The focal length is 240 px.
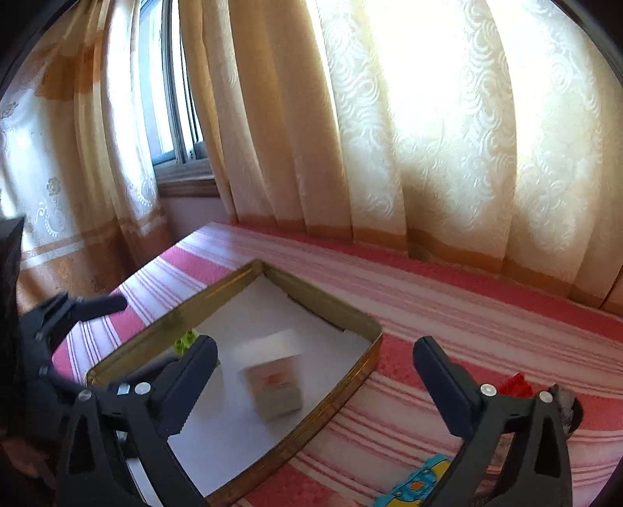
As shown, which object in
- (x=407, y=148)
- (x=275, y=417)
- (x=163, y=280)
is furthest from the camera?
(x=163, y=280)

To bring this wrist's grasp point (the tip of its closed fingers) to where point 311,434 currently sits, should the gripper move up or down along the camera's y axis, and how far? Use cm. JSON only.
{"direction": "down", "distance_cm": 10.0}

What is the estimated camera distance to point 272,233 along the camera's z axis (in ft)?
1.567

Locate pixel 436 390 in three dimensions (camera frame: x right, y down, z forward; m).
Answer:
(0.049, 0.049, 0.079)

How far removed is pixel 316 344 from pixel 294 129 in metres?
0.302

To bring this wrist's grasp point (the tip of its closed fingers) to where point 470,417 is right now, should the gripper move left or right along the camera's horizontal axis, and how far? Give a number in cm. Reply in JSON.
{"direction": "right", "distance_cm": 4.9}

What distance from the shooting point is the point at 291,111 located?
0.297 metres

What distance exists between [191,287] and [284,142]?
0.937 feet

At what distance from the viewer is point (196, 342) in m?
0.096

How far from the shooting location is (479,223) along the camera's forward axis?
0.268 m

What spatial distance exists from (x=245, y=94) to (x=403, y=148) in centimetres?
26.8

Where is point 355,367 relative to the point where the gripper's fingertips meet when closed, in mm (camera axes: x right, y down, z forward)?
(31, 40, 44)

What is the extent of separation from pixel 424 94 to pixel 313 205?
0.256m

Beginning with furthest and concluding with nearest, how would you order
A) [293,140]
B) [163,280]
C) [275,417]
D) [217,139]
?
[217,139], [163,280], [293,140], [275,417]

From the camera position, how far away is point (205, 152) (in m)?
0.703

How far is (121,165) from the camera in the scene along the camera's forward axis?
1.813ft

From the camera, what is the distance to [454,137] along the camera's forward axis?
22.9 centimetres

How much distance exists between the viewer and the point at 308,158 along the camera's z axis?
342mm

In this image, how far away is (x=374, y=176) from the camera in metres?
0.305

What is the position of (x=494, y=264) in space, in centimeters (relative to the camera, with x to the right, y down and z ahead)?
(27.4, -0.7, 29.0)

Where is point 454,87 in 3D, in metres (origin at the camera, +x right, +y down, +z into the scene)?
(0.165, -0.214, 0.185)

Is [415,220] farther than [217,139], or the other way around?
[217,139]

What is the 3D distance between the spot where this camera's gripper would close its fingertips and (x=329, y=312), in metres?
0.135

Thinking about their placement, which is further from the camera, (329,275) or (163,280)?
(163,280)

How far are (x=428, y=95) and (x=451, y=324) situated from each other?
11.56 inches

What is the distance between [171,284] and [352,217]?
33.9cm

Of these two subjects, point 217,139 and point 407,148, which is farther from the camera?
point 217,139
